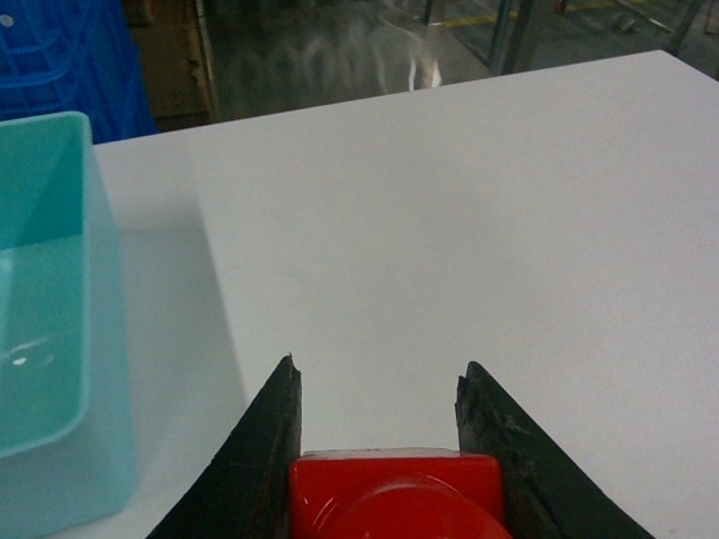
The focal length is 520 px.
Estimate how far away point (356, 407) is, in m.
0.312
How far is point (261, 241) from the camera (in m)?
0.406
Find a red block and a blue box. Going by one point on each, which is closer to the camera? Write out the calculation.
Red block: at (362, 503), depth ~ 6.9 cm
Blue box: at (44, 258), depth ~ 37.8 cm
Depths: 6.9 < 37.8
Answer: red block
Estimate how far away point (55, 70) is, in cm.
48.2
